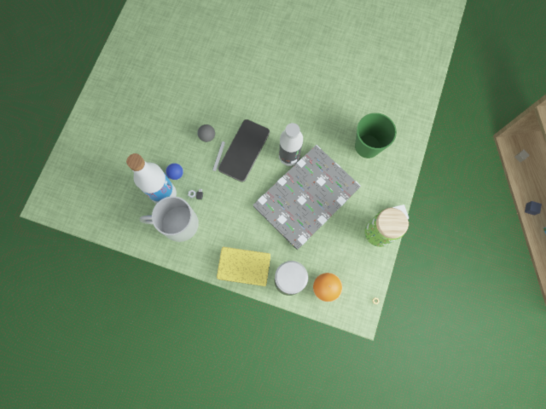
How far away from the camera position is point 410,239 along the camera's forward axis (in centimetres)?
181.5

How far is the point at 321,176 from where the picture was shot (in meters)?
1.030

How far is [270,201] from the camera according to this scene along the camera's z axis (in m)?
1.015

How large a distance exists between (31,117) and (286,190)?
4.836 ft

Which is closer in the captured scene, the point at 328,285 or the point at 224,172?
the point at 328,285

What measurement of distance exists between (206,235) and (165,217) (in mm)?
105

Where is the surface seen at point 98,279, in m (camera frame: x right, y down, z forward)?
(-0.707, 0.306, 1.764)

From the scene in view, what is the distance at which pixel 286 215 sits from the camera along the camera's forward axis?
1.007m

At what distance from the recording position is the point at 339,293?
942mm

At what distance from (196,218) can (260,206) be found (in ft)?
0.490

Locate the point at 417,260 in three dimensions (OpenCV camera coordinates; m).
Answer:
(0.596, 0.230, 1.794)

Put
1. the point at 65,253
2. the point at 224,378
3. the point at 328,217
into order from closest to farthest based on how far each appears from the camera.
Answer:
the point at 328,217 < the point at 224,378 < the point at 65,253

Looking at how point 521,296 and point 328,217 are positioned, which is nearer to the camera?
point 328,217

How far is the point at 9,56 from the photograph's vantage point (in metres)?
2.002

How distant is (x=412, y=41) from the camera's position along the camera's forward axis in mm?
1140

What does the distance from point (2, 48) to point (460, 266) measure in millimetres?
2253

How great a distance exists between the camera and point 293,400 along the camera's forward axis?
166.2cm
